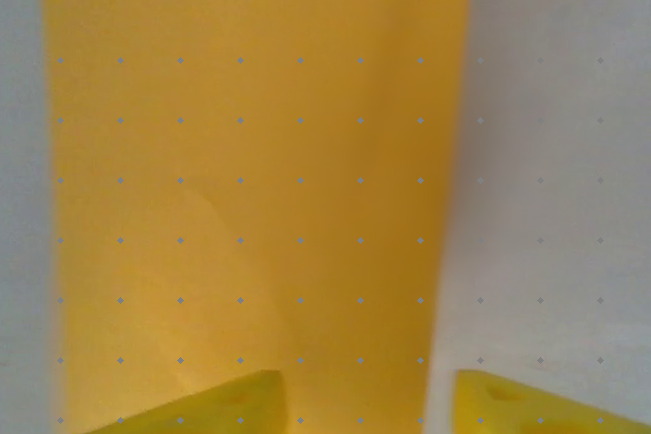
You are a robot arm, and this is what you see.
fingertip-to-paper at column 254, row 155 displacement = left 0.03 metres, up 0.03 metres, forward 0.04 metres
